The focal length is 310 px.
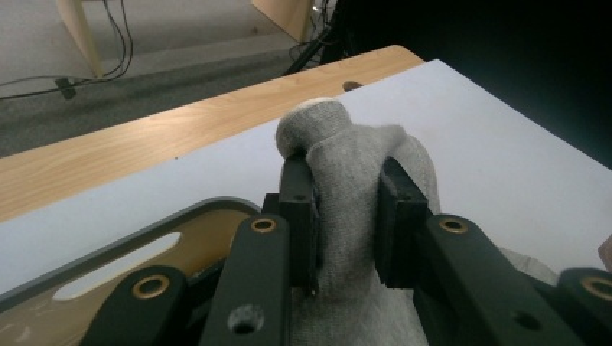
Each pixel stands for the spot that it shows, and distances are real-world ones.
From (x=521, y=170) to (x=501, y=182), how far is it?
0.060 meters

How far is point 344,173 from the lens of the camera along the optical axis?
0.292 ft

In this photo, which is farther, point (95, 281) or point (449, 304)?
point (95, 281)

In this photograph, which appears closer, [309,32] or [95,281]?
[95,281]

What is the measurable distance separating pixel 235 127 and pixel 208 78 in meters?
1.289

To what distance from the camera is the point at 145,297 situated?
57 mm

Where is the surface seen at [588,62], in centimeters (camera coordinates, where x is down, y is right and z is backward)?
(-26.4, 67.2, -74.1)

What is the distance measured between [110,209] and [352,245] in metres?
0.302

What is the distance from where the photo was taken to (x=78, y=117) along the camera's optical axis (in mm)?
1283

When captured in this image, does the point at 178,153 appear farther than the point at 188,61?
No

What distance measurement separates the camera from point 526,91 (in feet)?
2.824

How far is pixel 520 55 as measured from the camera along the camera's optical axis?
0.856 meters

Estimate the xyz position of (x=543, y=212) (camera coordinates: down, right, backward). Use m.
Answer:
(0.056, 0.337, -0.442)

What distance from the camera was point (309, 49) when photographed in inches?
65.52

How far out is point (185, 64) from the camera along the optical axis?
1636 mm

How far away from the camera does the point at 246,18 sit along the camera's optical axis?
2083mm

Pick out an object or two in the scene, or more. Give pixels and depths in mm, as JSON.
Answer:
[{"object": "grey garment", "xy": [347, 195], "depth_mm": 88}]

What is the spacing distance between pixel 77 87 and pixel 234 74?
0.714 m
